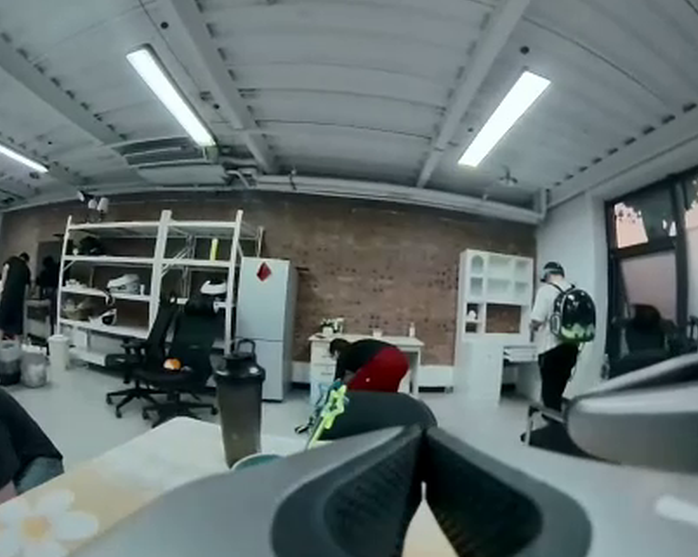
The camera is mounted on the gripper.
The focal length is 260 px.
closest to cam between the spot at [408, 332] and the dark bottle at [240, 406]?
dark bottle at [240, 406]
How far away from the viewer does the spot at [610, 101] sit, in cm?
120.5
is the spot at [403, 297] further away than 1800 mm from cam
yes
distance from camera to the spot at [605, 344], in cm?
196.3
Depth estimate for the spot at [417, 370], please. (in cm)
271.4
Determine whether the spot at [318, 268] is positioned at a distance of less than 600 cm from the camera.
yes
